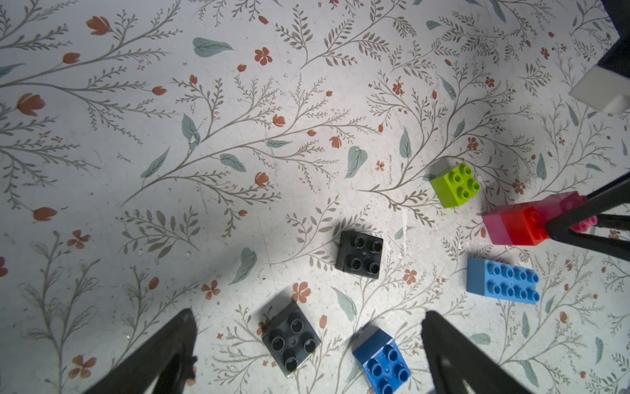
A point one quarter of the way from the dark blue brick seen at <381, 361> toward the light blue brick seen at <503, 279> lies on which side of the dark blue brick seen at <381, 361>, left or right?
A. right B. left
A. right
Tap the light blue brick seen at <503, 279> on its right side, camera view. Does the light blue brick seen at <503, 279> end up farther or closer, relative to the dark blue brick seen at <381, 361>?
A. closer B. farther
A. closer
